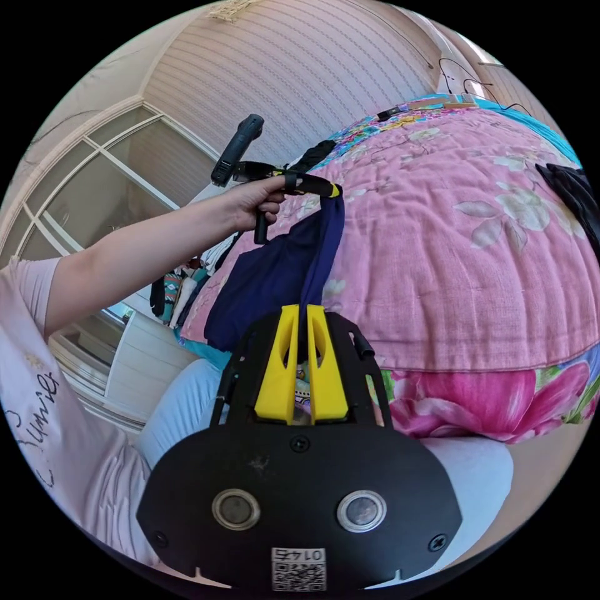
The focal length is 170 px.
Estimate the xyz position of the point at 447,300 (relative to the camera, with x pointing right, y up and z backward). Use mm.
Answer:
(128, 5, -121)

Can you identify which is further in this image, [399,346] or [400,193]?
[400,193]

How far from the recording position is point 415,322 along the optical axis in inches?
5.43

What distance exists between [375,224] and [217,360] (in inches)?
18.99

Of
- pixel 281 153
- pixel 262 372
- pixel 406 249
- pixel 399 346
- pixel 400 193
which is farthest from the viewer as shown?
pixel 281 153

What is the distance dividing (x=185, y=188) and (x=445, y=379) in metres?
2.296

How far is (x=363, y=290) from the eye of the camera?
0.190 meters

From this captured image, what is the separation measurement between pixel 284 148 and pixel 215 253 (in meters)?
1.608

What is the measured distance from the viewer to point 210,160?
158.8cm

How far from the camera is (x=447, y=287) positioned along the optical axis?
0.124 metres

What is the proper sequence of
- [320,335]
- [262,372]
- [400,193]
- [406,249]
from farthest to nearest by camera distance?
[400,193] > [406,249] > [320,335] > [262,372]

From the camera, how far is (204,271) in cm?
100.9

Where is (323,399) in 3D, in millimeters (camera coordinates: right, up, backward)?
(9, -36, -62)

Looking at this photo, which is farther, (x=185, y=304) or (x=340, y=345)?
(x=185, y=304)

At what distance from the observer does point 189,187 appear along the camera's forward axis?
142.0 cm

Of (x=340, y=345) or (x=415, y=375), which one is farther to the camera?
(x=415, y=375)

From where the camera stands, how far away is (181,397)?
36.2 cm

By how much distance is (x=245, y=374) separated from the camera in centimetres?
7.1

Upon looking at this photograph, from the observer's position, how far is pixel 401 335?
0.144 metres

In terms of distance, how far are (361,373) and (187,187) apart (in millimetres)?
2258

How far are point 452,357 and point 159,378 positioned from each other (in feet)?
6.034

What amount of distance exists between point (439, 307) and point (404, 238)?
0.317 ft

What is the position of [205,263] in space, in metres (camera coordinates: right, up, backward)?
(-0.537, 0.241, -0.885)
